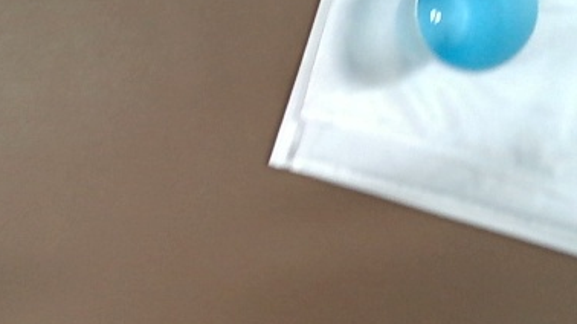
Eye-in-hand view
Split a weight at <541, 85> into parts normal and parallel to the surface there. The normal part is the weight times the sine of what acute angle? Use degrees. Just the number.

89

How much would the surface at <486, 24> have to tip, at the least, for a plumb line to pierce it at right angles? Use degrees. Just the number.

73

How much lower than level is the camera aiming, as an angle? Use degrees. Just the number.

80

